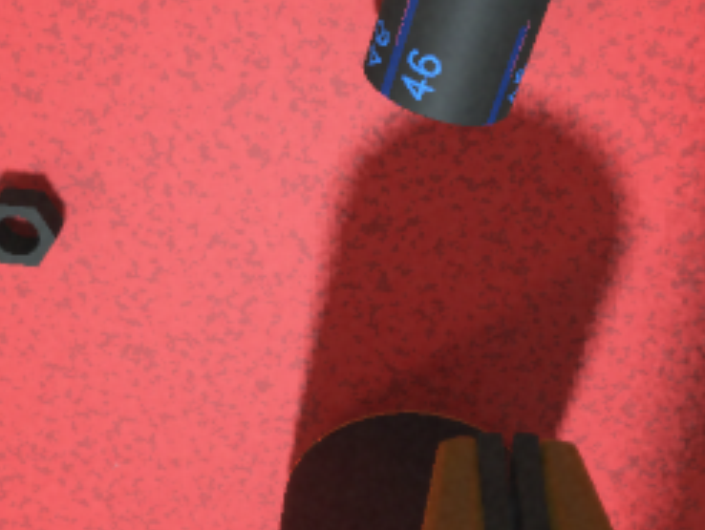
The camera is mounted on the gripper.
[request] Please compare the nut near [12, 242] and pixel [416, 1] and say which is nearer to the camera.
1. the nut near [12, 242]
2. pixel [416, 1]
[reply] 2. pixel [416, 1]
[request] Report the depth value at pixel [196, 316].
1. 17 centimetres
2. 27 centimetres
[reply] 2. 27 centimetres
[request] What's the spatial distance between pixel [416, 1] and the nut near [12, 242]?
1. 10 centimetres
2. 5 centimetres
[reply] 1. 10 centimetres
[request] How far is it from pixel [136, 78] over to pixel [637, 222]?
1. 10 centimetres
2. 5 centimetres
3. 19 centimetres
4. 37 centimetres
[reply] 1. 10 centimetres
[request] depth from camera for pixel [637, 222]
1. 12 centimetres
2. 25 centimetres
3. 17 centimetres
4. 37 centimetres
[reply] 2. 25 centimetres
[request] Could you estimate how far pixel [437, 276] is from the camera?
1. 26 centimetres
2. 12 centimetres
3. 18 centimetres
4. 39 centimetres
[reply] 1. 26 centimetres
